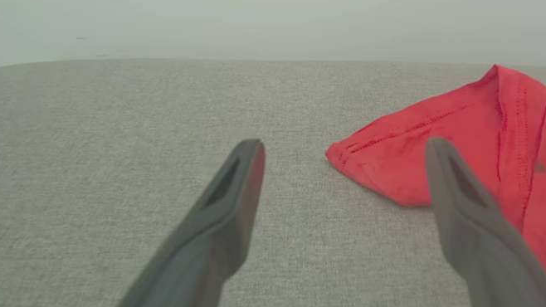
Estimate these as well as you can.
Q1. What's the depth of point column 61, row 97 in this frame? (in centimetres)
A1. 39.9 centimetres.

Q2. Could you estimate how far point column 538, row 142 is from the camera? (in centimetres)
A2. 21.4 centimetres.

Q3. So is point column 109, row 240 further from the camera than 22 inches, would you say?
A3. No.

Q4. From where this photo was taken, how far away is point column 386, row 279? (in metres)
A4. 0.215 metres.

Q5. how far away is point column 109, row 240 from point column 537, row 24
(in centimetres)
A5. 61.6 centimetres.

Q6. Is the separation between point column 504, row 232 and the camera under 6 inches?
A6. Yes.

